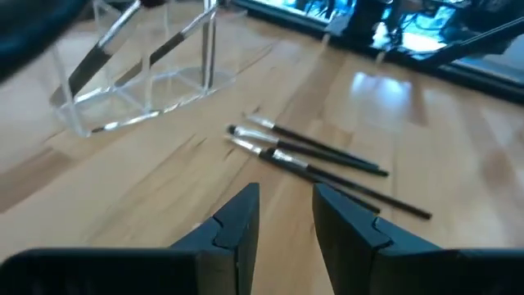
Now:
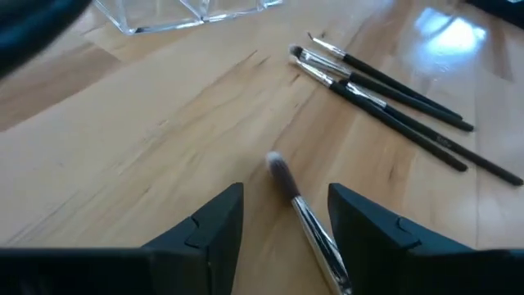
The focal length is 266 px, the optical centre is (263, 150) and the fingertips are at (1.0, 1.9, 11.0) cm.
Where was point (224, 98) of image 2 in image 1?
[165, 180]
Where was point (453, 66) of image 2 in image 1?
[375, 120]
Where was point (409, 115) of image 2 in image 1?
[329, 170]
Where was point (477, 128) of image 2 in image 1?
[394, 173]
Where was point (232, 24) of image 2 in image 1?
[176, 113]
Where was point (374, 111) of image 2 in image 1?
[298, 171]
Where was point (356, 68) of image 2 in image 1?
[284, 135]
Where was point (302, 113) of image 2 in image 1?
[234, 182]
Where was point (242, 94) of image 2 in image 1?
[181, 174]
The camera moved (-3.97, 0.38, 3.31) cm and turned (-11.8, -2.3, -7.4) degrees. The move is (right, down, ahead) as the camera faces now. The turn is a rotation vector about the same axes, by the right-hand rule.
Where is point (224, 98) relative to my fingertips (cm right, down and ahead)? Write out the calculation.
Same point in image 1: (165, 180)
Lens distortion: small
With the camera's turn undone = (165, 180) rotated by (11.8, 2.3, 7.4) degrees = (177, 113)
Parallax in x = 177 − 224 = -47 px
Pixels from centre = 177 − 263 = -86 px
Depth = (focal length × move right − pixels from centre × move ahead) ÷ parallax = (266 × (-3.97) − (-86) × 3.31) ÷ (-47) = (-1056.02 − (-284.66)) ÷ (-47) = -771.36 ÷ (-47) = 16.4 cm
Right of the camera = (x − centre x) × depth ÷ focal length = (224 − 263) × 16.4 ÷ 266 = -2.4 cm
Down from the camera = (y − centre y) × depth ÷ focal length = (98 − 150) × 16.4 ÷ 266 = -3.2 cm
Offset = (right, down, depth) − fingertips = (-2.4, -3.2, 16.4) − (1.0, 1.9, 11.0) = (-3.4, -5.1, 5.4) cm
Between the fingers? no
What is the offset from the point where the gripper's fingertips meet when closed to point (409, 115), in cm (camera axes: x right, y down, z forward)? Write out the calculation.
Same point in image 1: (329, 170)
Lens distortion: small
With the camera's turn undone = (329, 170) rotated by (11.8, 2.3, 7.4) degrees = (341, 124)
Parallax in x = 341 − 409 = -68 px
Pixels from centre = 341 − 263 = 78 px
Depth = (focal length × move right − pixels from centre × move ahead) ÷ parallax = (266 × (-3.97) − 78 × 3.31) ÷ (-68) = (-1056.02 − 258.18) ÷ (-68) = -1314.2 ÷ (-68) = 19.3 cm
Right of the camera = (x − centre x) × depth ÷ focal length = (409 − 263) × 19.3 ÷ 266 = 10.6 cm
Down from the camera = (y − centre y) × depth ÷ focal length = (115 − 150) × 19.3 ÷ 266 = -2.5 cm
Offset = (right, down, depth) − fingertips = (10.6, -2.5, 19.3) − (1.0, 1.9, 11.0) = (9.6, -4.4, 8.3) cm
Between the fingers? no
